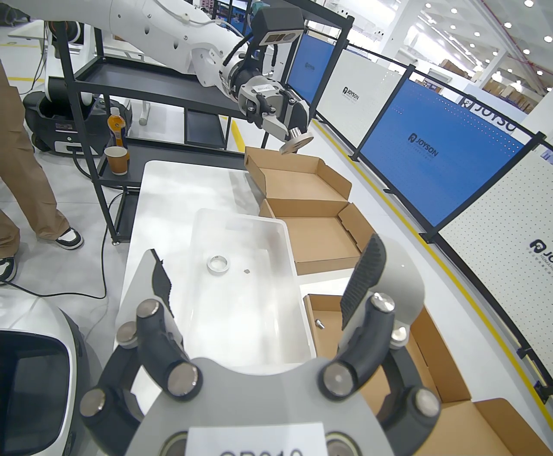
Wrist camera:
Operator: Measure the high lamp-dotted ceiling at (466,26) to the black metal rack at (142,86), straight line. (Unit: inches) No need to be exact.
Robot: approx. 163 inches
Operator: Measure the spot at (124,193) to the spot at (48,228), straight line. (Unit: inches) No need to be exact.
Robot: approx. 13 inches
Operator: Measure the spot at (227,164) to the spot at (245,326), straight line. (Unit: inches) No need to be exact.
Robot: approx. 32 inches
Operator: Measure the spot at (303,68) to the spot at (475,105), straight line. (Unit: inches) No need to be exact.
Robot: approx. 99 inches
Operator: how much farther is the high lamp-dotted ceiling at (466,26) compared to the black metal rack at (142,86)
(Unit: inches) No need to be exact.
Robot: approx. 67 inches
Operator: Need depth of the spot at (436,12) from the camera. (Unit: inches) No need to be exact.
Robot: approx. 102 inches
